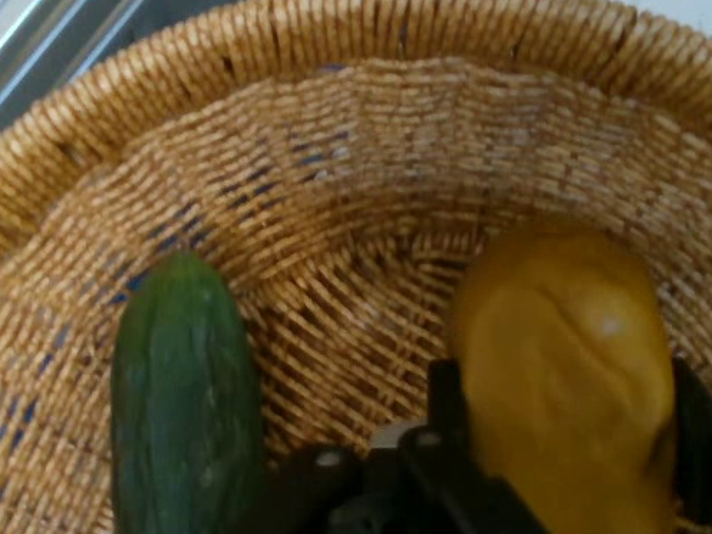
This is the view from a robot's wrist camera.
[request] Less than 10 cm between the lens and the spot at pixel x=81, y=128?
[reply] no
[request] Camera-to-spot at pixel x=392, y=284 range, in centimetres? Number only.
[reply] 24.5
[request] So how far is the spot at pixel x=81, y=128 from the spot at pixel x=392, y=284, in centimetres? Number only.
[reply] 9.3
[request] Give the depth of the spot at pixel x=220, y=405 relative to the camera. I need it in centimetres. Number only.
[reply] 21.4
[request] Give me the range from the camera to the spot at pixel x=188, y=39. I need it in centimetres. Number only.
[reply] 19.6
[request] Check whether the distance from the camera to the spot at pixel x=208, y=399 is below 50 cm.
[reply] yes
